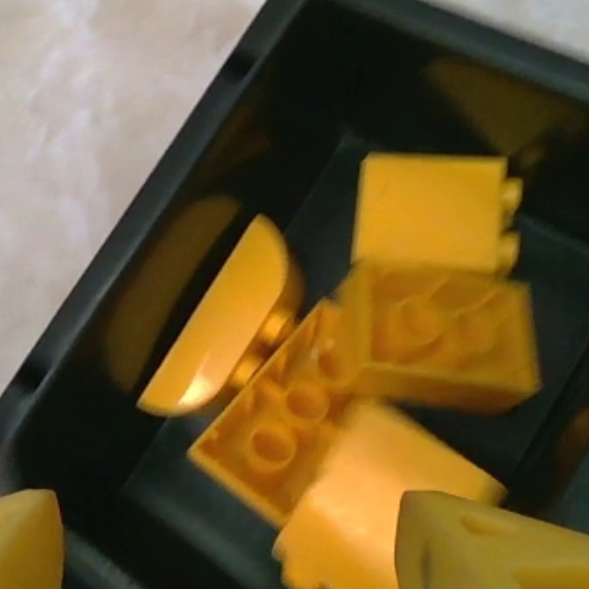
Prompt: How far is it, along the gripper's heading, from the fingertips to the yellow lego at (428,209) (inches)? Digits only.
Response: 4

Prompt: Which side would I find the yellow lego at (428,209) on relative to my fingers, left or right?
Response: right

